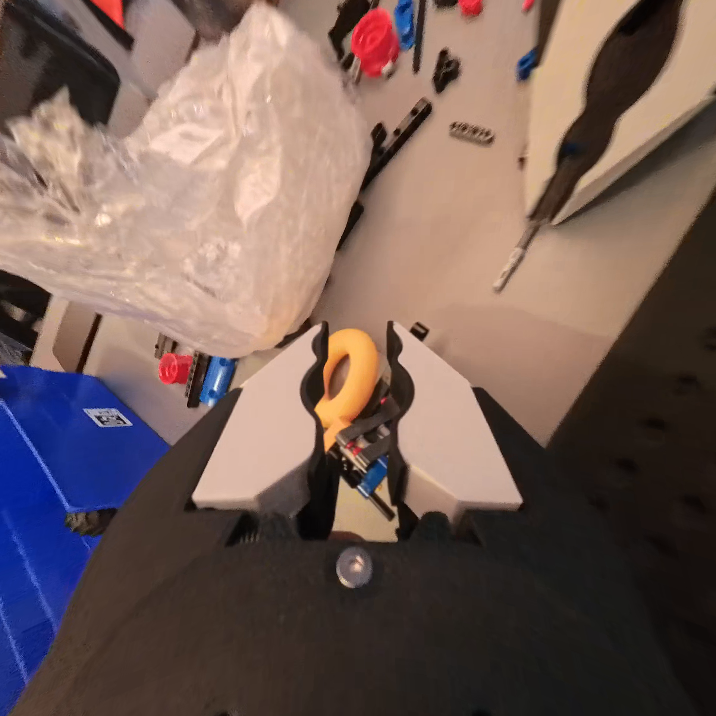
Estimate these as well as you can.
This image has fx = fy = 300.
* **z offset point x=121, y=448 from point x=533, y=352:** 0.11 m
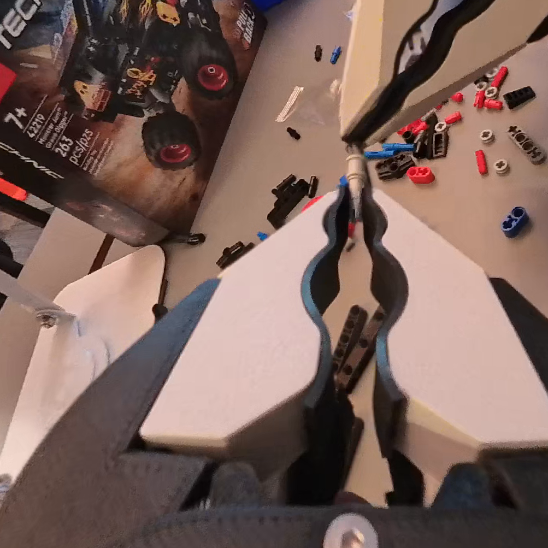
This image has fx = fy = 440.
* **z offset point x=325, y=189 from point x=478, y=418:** 0.24 m
